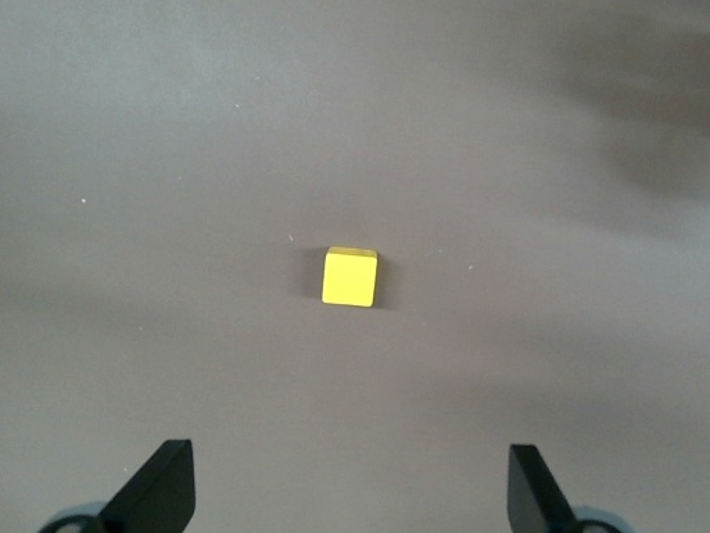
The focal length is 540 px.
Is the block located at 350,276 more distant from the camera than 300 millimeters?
Yep

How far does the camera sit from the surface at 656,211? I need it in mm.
Around 542 millimeters.

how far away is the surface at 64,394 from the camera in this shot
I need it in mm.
The depth is 623 millimeters.

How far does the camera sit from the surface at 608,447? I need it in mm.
Roughly 594 millimeters.

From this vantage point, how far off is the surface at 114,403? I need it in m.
Depth: 0.621 meters.

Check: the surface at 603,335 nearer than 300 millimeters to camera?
Nope

